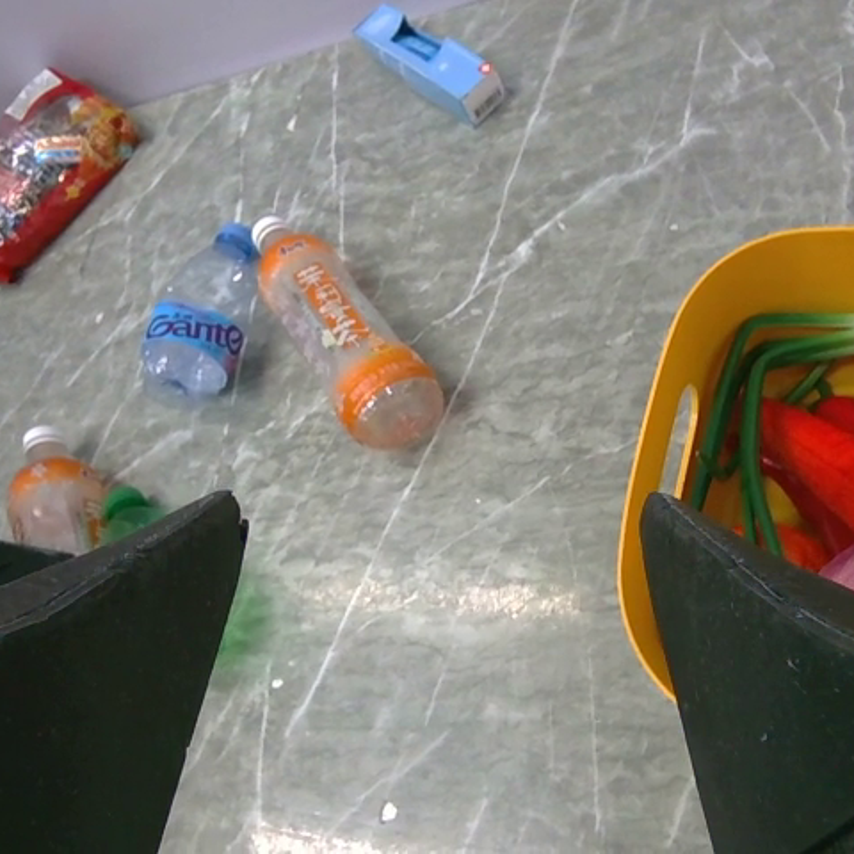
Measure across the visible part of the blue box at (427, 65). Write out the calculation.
Physical span ≈ 4.4 cm
Endpoints: (413, 87), (445, 40)
Span in pixels = sqrt((445 - 413)^2 + (87 - 40)^2) = 57 px
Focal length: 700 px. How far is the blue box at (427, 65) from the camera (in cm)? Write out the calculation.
Depth = focal length * physical span / span in pixels = 700 * 4.4 / 57 = 54.0 cm
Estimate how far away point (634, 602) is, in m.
0.274
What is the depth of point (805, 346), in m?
0.333
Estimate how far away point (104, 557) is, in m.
0.104
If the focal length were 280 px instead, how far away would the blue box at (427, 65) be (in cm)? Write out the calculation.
Depth = focal length * physical span / span in pixels = 280 * 4.4 / 57 = 21.6 cm
